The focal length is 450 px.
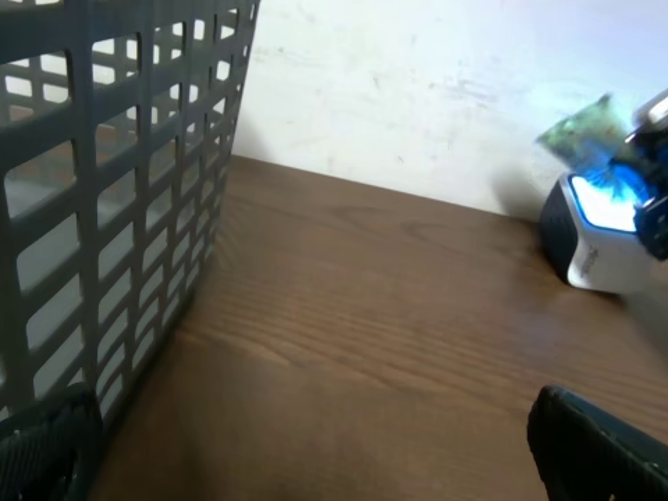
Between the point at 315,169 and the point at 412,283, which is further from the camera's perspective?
the point at 315,169

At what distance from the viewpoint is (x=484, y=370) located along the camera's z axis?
0.36 m

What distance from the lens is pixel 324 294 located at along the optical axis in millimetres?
401

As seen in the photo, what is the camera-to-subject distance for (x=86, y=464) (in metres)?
0.09

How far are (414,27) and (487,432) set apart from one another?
43.4cm

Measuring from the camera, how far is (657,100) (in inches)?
13.65

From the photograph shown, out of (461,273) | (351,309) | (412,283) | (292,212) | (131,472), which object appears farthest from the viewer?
(292,212)

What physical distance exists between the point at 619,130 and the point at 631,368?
0.22m

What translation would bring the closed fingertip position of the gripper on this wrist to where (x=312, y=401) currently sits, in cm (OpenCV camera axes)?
(-0.9, 6.7, 20.8)

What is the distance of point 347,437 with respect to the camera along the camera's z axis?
285mm

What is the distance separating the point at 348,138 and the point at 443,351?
329 millimetres

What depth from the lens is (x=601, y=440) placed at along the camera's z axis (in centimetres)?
7.6

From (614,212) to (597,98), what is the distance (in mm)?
141

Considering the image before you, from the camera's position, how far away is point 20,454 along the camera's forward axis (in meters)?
0.07

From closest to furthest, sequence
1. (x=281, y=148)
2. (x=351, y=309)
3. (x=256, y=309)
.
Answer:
(x=256, y=309) < (x=351, y=309) < (x=281, y=148)

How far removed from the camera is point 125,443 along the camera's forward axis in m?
0.25

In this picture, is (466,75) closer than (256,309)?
No

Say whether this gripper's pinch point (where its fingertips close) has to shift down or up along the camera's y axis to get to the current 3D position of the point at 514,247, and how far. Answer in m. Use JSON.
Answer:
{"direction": "up", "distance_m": 0.038}

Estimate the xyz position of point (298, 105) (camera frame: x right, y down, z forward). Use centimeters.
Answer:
(-4.7, -18.8, 58.4)

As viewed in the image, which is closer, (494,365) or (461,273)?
(494,365)

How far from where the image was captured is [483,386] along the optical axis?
346 mm

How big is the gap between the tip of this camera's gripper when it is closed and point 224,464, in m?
0.19

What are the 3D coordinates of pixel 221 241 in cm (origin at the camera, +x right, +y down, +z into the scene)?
(-11.1, -0.9, 44.0)

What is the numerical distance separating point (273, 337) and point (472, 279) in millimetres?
230

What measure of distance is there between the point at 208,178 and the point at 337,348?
0.545 feet

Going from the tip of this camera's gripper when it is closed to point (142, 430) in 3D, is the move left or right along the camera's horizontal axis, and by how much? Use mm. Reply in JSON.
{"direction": "left", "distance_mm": 107}

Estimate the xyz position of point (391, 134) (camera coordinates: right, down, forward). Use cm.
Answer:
(7.3, -15.0, 58.7)
